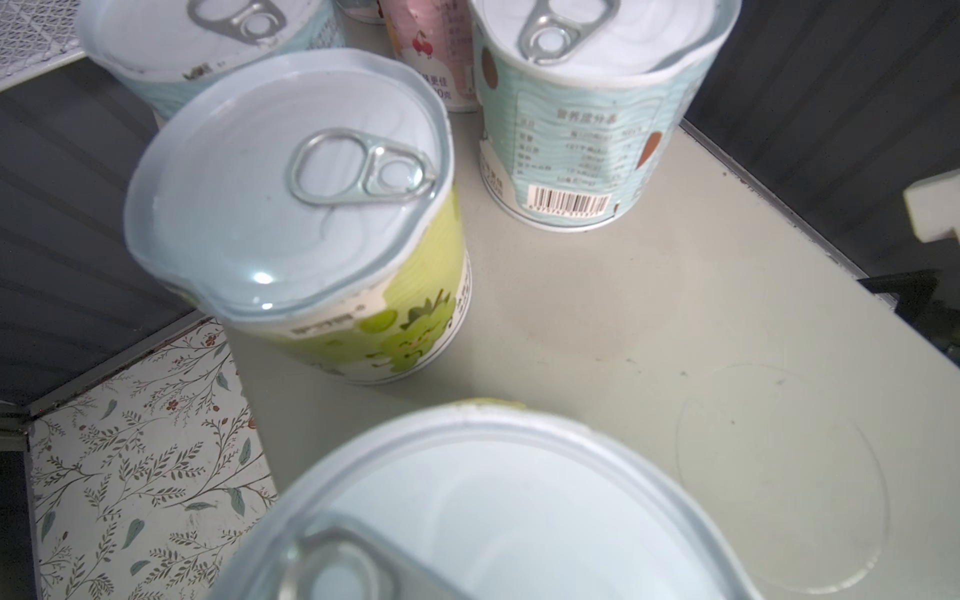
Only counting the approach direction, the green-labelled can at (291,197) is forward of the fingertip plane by two centimetres.
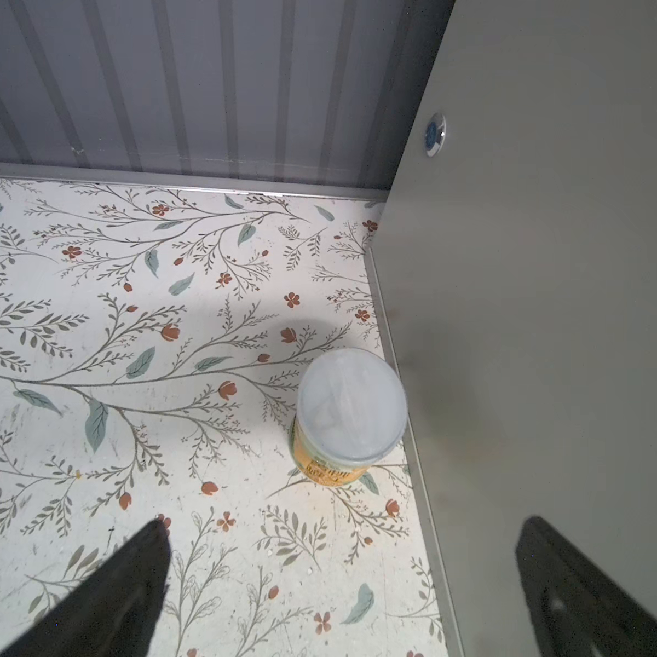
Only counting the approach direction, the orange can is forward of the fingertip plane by thirteen centimetres.
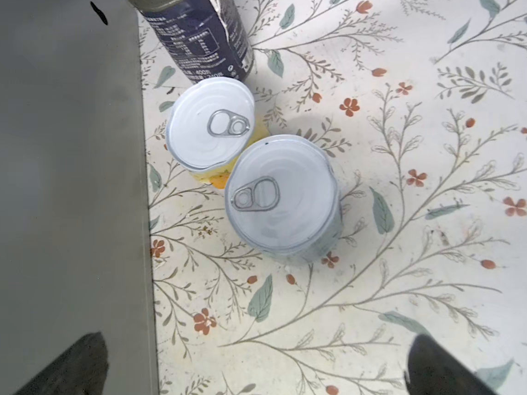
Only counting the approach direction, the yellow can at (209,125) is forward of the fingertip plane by seventeen centimetres.
